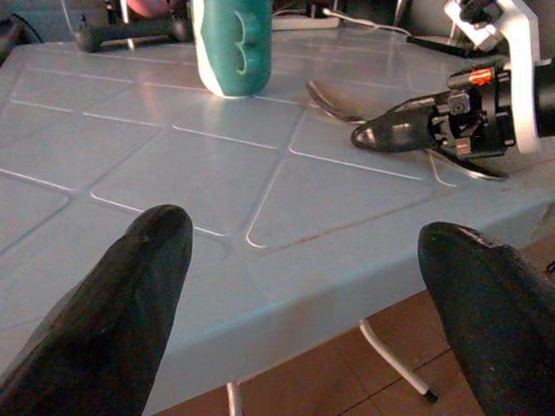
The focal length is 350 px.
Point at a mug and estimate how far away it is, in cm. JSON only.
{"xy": [231, 28], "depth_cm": 31.1}
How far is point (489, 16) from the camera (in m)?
0.210
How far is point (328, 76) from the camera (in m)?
0.440
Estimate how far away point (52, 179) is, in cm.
22.5
